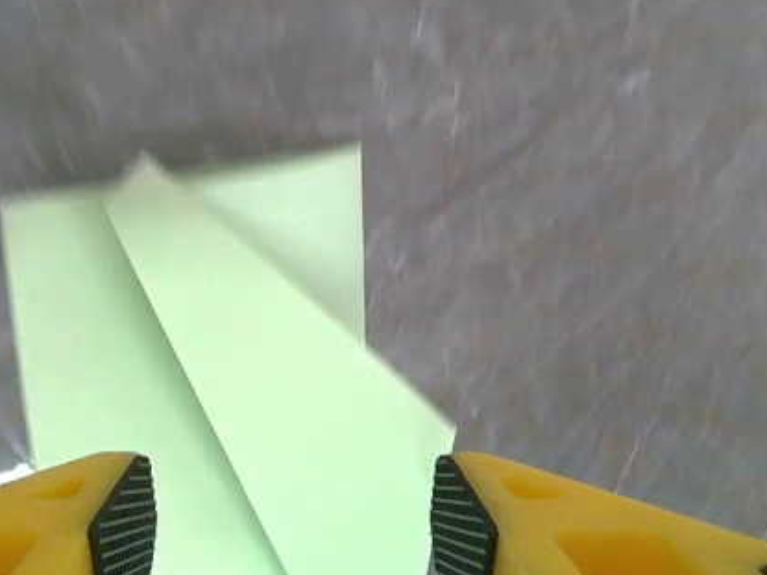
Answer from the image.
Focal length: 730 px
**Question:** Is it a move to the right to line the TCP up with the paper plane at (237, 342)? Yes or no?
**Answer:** no

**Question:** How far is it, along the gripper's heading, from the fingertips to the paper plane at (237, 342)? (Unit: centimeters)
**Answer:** 6.8 cm

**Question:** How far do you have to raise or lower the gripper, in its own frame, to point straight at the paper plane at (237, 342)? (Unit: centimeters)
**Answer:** down by 2.7 cm

